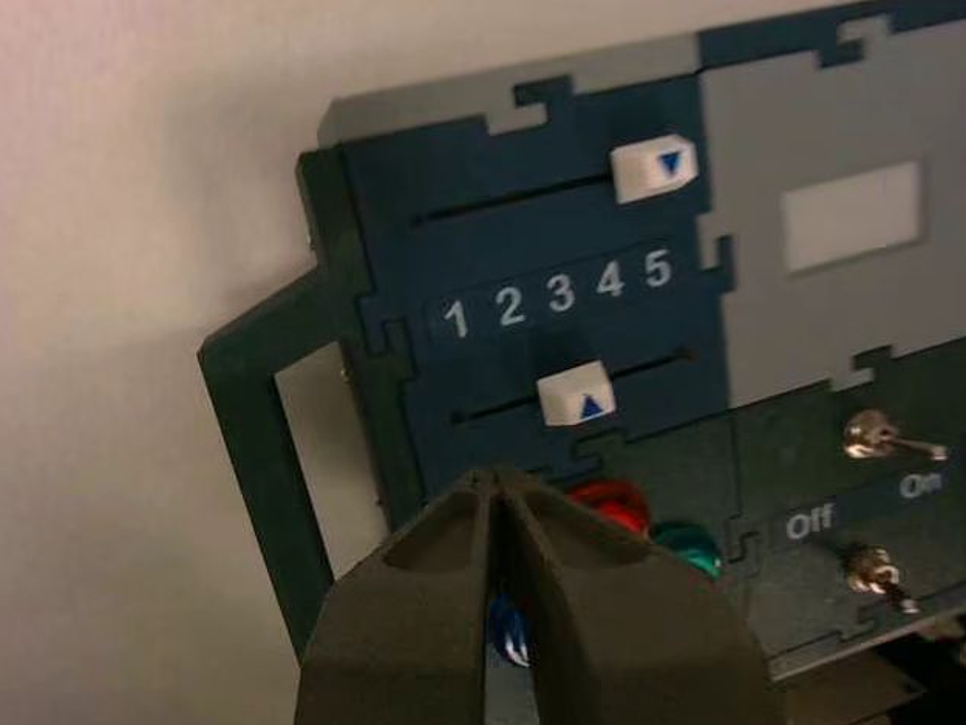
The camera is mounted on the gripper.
How far does the twin top slider @ (x=654, y=166) lie from the point of view of this shot? Round it. -> Somewhere near 16 centimeters.
From this photo, how wide is the twin top slider @ (x=654, y=166)? Round it. -> 2 centimeters, roughly.
How wide must the gripper open to fit around the bottom slider @ (x=577, y=394)? Round it. -> The bottom slider @ (x=577, y=394): about 2 centimeters.
Measure the straight-line distance from the twin top slider @ (x=654, y=166) to the bottom slider @ (x=577, y=394). Round it. -> Best guess: 6 centimeters.
